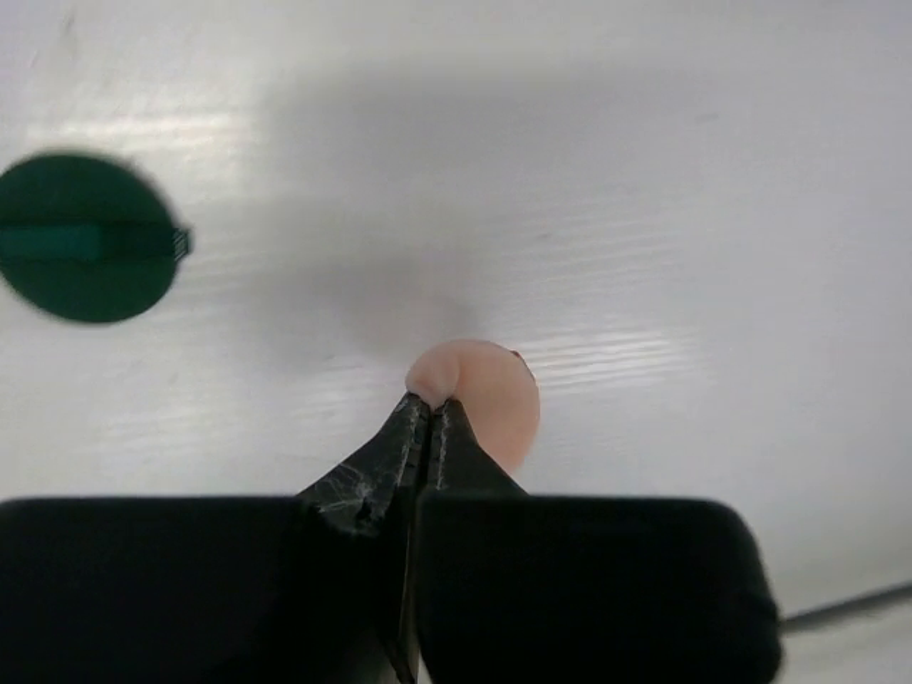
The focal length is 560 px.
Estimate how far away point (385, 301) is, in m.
0.206
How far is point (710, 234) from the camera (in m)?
0.231
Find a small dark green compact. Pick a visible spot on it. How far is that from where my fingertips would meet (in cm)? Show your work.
Where the fingertips would meet: pixel (433, 409), depth ~ 14.9 cm
Small dark green compact: pixel (93, 245), depth ~ 17.0 cm
Forward = object depth - fingertip depth = 17.0 - 14.9 = 2.1 cm
Right of the fingertips ~ -10.5 cm
Down from the fingertips ~ -4.8 cm
Straight-line distance = sqrt(forward**2 + right**2 + down**2) = sqrt(2.1**2 + (-10.5)**2 + (-4.8)**2) = 11.7 cm
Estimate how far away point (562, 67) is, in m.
0.194
